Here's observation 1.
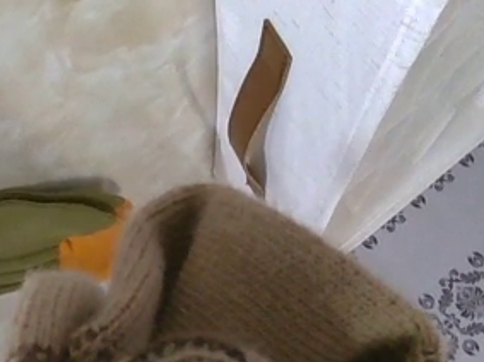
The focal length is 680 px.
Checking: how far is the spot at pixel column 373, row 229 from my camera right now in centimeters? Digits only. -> 50.8
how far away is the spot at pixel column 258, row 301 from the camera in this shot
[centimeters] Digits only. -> 7.5
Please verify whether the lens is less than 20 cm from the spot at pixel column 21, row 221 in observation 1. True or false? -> False
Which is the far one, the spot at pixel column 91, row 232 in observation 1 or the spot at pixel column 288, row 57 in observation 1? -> spot at pixel column 91, row 232 in observation 1
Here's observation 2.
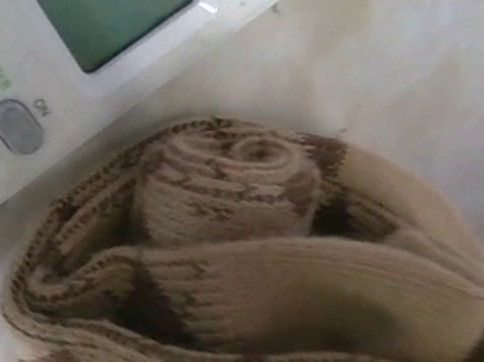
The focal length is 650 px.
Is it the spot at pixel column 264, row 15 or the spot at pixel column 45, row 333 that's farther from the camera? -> spot at pixel column 264, row 15
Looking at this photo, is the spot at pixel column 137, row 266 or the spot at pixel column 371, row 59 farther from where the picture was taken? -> spot at pixel column 371, row 59
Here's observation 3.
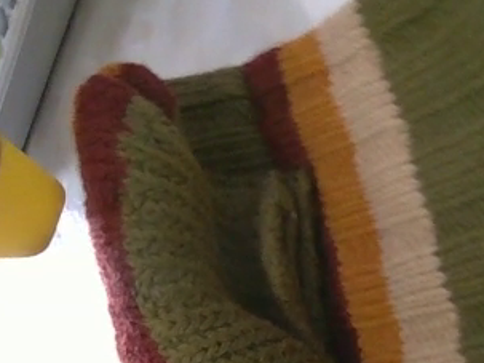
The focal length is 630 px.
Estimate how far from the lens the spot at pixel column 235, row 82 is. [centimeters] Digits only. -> 10.9
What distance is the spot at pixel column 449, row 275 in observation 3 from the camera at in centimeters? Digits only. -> 7.6
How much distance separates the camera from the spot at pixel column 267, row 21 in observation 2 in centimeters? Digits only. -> 13.2
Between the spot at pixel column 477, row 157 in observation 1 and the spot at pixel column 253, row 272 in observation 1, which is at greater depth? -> spot at pixel column 477, row 157 in observation 1
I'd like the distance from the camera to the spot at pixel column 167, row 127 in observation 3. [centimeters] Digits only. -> 9.7
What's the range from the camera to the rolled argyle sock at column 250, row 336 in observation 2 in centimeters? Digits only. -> 9.9
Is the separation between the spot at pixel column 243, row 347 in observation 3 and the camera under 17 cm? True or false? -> True
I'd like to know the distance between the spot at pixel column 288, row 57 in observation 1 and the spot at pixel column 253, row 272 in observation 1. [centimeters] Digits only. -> 20.4
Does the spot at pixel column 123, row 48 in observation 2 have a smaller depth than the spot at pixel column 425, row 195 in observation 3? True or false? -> False
